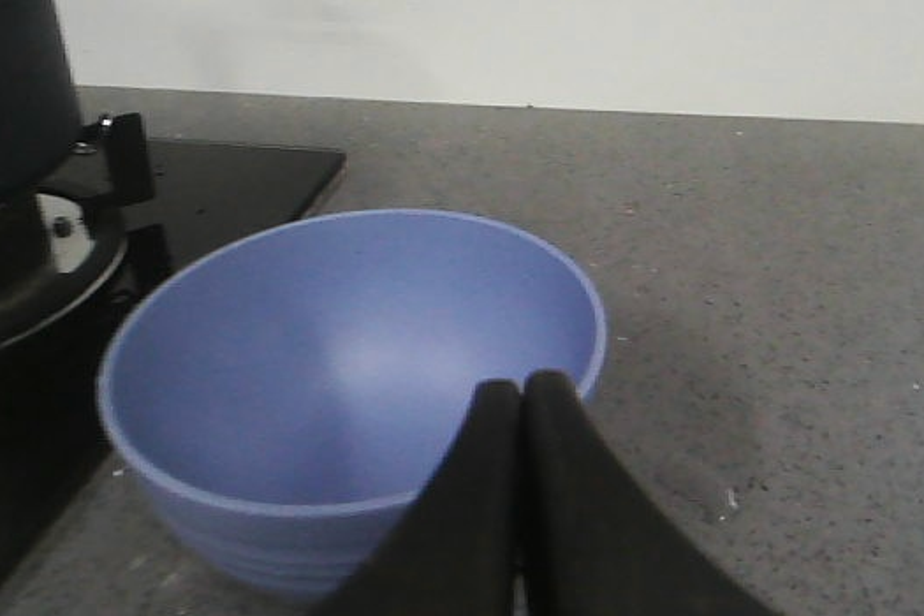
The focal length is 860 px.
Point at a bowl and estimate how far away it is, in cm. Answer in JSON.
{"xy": [286, 389], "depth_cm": 31.0}
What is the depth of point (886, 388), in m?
0.348
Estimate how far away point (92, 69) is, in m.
0.663
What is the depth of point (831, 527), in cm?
28.6
